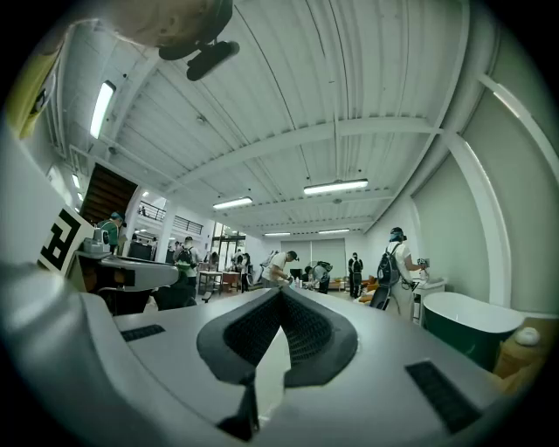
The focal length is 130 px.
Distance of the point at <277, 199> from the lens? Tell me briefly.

The camera is 11.6 ft from the point at <277, 199>.

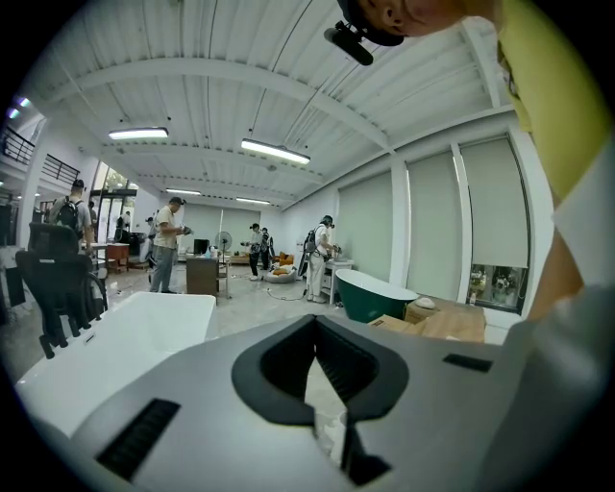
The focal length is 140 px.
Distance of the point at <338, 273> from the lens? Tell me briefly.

The camera is 7.5 ft from the point at <338, 273>.

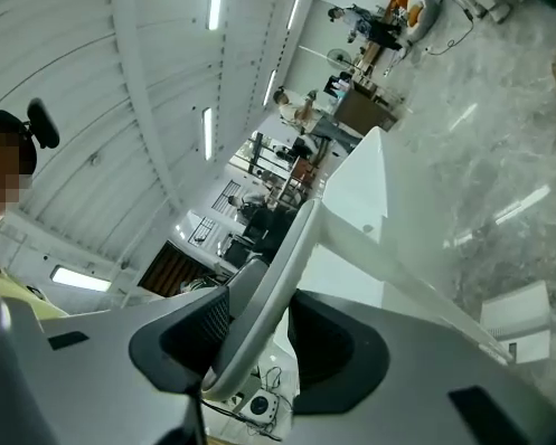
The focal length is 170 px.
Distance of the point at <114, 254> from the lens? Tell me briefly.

The camera is 6.9 ft from the point at <114, 254>.

